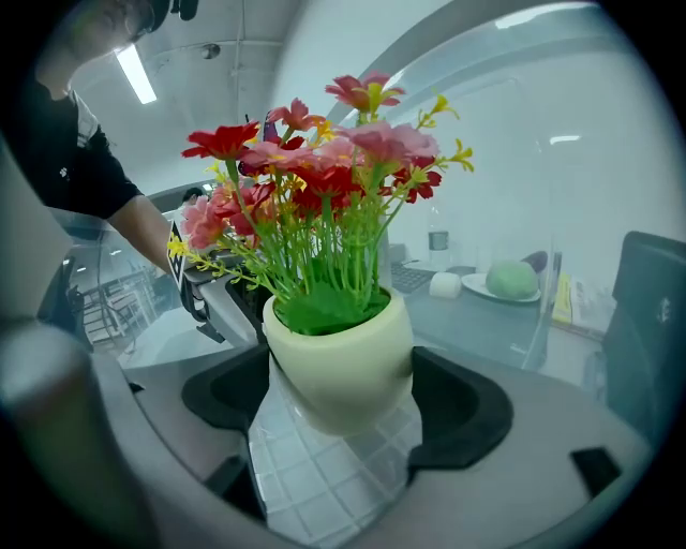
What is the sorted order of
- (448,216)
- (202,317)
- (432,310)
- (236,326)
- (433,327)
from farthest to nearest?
(448,216) → (432,310) → (433,327) → (202,317) → (236,326)

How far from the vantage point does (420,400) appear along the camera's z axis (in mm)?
65

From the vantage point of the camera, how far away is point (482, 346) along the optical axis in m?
0.161

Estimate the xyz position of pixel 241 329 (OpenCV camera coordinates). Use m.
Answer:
(-0.074, 0.045, 0.110)

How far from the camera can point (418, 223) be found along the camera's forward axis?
1.826 feet

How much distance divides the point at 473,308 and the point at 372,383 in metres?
0.292

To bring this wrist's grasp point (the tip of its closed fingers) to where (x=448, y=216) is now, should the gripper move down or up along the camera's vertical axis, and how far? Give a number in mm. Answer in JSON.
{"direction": "up", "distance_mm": 230}

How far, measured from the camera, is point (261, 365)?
7.1 centimetres

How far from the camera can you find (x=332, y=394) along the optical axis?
0.065 metres

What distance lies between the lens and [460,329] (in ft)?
0.674

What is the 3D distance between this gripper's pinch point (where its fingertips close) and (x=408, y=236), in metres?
0.615

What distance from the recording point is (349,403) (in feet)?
0.220

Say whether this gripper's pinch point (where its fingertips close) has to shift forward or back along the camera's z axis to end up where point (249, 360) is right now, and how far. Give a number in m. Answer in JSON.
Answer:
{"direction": "back", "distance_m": 0.043}

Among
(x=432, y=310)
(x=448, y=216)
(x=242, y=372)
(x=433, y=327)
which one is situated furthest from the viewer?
(x=448, y=216)

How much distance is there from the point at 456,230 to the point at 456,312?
31.6 cm

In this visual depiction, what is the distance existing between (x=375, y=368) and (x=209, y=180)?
326.2 centimetres

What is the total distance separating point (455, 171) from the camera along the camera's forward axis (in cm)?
38.1

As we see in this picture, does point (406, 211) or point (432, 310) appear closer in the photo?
point (432, 310)

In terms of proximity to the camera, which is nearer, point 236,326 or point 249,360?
point 249,360

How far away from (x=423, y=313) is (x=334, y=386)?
0.840 feet

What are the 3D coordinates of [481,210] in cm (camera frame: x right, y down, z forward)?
(40.1, -17.0, 35.0)

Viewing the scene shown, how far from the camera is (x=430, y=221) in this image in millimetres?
509

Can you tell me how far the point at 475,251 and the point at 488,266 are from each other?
0.261ft

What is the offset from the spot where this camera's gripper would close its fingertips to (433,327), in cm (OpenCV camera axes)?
(15.7, 3.6, 12.1)

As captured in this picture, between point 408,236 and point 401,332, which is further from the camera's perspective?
point 408,236

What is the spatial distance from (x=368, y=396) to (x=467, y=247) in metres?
0.522

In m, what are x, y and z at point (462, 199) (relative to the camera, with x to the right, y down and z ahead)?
(0.371, -0.213, 0.392)
